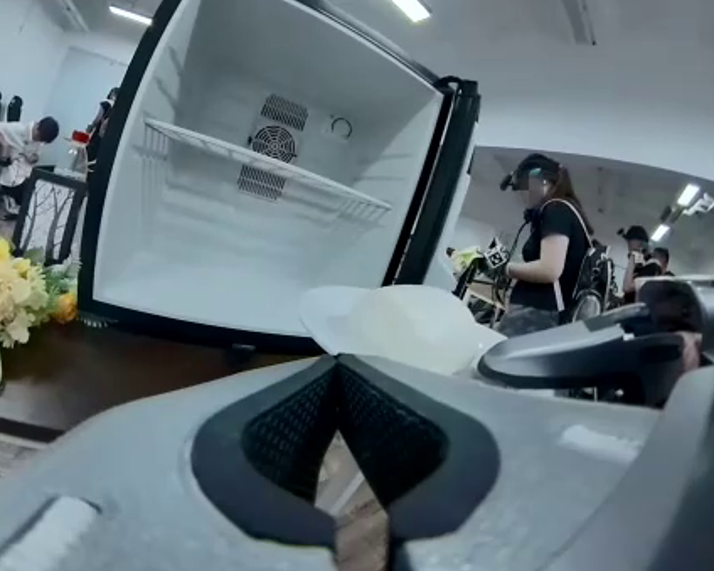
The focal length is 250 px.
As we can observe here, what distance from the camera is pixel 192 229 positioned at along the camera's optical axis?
1.356 ft

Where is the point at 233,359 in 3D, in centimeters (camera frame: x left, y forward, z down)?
(16.3, 32.3, 10.4)

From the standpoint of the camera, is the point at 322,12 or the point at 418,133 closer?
the point at 322,12

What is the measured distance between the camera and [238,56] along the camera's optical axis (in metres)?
0.294

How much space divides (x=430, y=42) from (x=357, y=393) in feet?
12.394

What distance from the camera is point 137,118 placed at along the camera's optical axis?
173mm

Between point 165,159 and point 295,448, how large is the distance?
452 mm

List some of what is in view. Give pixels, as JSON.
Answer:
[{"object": "plate", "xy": [398, 319]}]

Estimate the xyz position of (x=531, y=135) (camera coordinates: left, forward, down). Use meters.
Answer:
(-1.621, 1.801, -1.278)

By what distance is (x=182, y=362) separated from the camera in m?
0.277

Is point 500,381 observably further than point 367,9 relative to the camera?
No

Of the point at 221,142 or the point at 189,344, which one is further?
the point at 189,344

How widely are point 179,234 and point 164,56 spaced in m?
0.314

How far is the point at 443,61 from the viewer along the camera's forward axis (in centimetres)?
224.2

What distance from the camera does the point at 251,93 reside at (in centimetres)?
35.8

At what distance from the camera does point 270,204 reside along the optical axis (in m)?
0.465

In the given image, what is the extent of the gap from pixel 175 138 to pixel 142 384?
13.97 inches

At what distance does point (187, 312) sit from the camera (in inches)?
11.38
